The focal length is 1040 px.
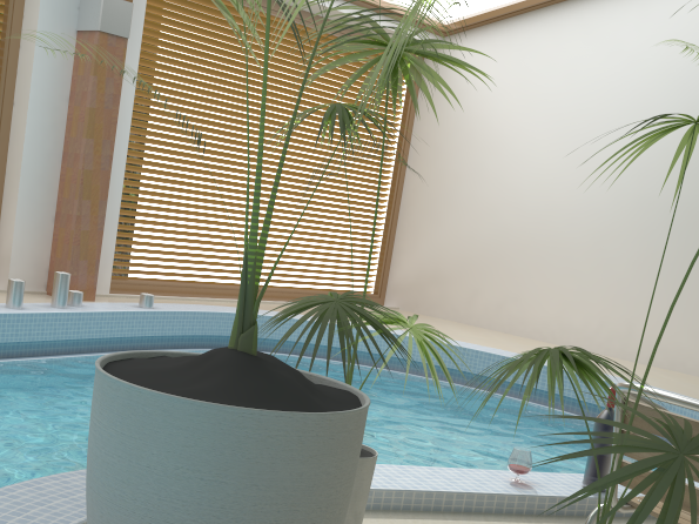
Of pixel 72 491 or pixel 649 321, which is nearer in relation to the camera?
pixel 72 491

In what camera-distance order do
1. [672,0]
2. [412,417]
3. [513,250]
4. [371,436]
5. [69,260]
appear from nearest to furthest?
[371,436]
[412,417]
[69,260]
[672,0]
[513,250]

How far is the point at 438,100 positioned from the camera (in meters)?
12.3

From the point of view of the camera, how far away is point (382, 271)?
41.1 feet

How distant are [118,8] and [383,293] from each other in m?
5.30

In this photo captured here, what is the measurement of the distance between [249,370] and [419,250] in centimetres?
1005

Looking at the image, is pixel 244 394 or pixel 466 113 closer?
pixel 244 394

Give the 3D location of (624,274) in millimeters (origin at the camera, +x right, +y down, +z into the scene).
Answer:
(2744, 135, 10748)

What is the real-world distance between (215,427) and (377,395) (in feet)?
18.8

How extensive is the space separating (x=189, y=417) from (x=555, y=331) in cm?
938

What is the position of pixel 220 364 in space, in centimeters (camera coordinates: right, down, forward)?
(-30, 24, 238)

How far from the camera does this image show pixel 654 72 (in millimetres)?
10705

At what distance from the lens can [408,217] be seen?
12487 mm

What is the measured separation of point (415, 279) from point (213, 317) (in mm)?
4173

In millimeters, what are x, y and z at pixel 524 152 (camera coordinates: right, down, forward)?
(1874, -1173, 11563)

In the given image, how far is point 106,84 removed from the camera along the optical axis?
8.49m

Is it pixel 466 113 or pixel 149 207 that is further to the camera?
pixel 466 113

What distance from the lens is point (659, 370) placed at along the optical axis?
10210mm

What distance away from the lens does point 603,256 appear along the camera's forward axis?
10.9 m

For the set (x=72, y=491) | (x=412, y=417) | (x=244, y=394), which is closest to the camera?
(x=244, y=394)

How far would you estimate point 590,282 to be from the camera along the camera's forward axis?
11.0 metres

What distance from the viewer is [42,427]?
5250 mm

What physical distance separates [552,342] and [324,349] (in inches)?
120
